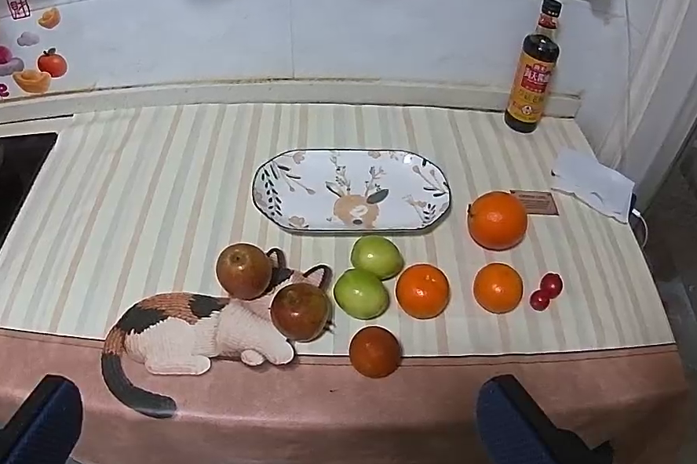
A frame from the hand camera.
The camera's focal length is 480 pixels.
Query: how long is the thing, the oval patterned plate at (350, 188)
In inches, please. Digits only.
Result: 10.9
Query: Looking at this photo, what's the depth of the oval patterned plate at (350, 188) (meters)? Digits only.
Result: 0.680
